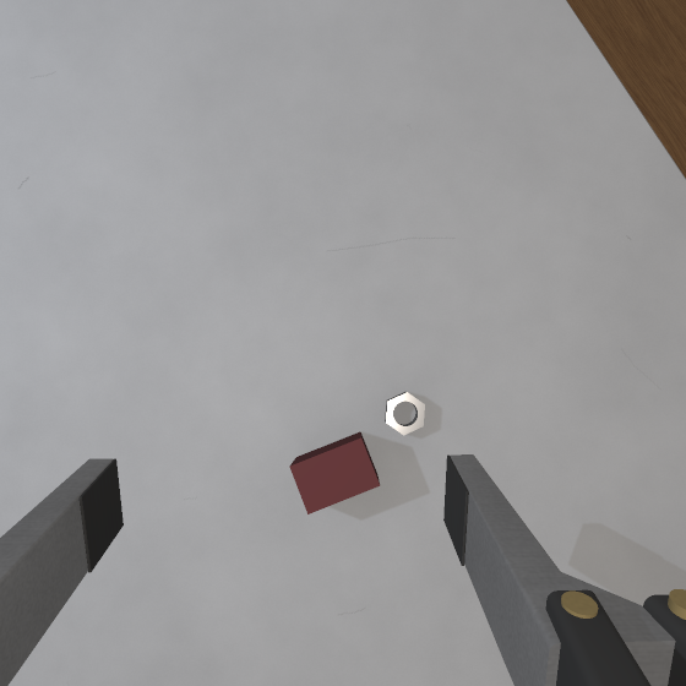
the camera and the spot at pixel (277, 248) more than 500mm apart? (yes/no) No.
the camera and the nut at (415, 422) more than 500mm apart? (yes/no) No.
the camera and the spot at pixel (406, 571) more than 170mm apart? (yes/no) Yes.
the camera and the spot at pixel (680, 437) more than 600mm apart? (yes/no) No.
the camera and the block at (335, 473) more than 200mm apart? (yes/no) Yes.
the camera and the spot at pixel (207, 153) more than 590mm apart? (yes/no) No.
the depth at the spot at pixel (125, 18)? It's about 287mm away.
